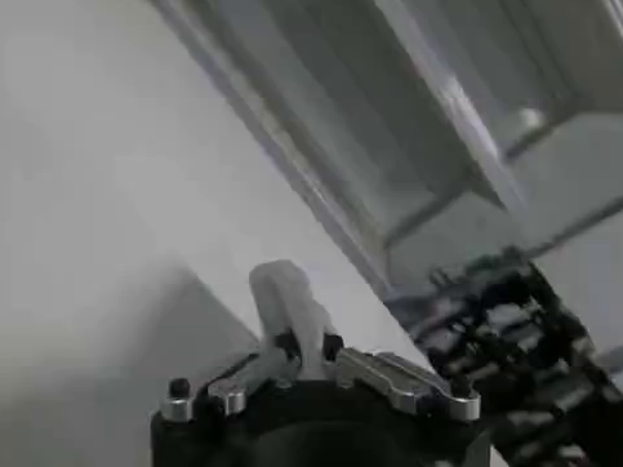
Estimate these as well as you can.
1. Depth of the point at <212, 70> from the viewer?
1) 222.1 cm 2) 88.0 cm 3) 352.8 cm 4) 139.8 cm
2
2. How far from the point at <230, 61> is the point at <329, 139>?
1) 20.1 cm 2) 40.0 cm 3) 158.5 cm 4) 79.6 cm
2
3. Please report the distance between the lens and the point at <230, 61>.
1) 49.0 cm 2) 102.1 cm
2
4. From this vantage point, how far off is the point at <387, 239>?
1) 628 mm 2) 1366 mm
2
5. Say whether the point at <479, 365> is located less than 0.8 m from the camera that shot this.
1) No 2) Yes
1
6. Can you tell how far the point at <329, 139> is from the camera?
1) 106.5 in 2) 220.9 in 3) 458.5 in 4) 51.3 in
4
